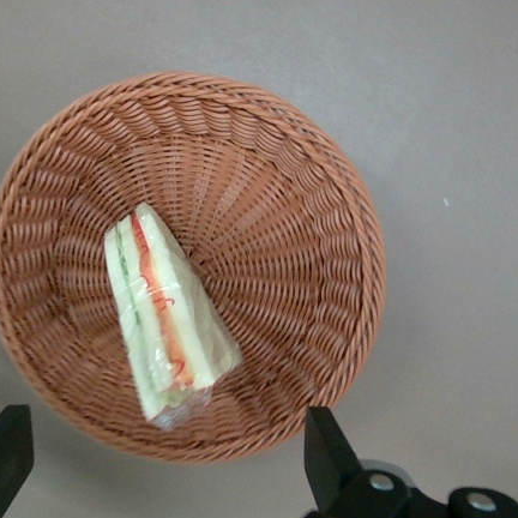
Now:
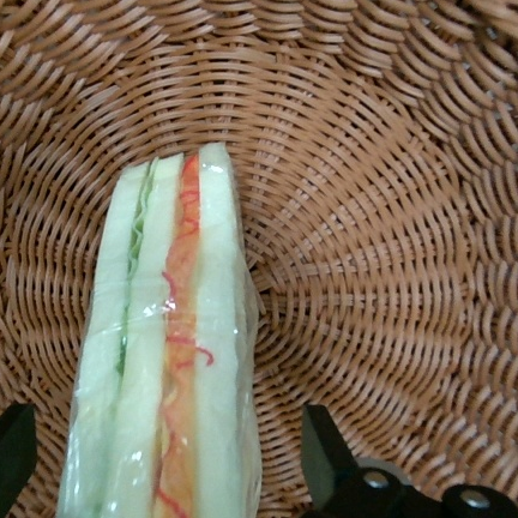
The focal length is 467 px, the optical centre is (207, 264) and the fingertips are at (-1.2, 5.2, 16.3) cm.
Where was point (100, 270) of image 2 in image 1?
[113, 285]
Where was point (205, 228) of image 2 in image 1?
[151, 246]
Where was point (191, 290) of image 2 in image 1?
[154, 276]
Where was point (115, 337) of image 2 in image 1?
[131, 310]
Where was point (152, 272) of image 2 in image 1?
[136, 276]
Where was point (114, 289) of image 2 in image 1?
[123, 291]
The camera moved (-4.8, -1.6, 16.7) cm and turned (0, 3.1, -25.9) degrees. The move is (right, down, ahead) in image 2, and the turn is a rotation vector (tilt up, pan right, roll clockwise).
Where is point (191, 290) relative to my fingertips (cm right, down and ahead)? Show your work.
Same point in image 1: (154, 276)
Lens distortion: small
With the camera's turn undone = (154, 276) rotated by (0, -3.1, 25.9) degrees = (129, 246)
Parallax in x = 129 − 191 = -62 px
Pixels from centre = 129 − 207 = -78 px
Depth = (focal length × move right − pixels from centre × move ahead) ÷ parallax = (467 × (-4.8) − (-78) × 16.7) ÷ (-62) = (-2241.6 − (-1302.6)) ÷ (-62) = -939 ÷ (-62) = 15.1 cm
Right of the camera = (x − centre x) × depth ÷ focal length = (191 − 207) × 15.1 ÷ 467 = -0.5 cm
Down from the camera = (y − centre y) × depth ÷ focal length = (290 − 264) × 15.1 ÷ 467 = 0.8 cm
Offset = (right, down, depth) − fingertips = (-0.5, 0.8, 15.1) − (-1.2, 5.2, 16.3) = (0.7, -4.4, -1.2) cm
Between the fingers? no
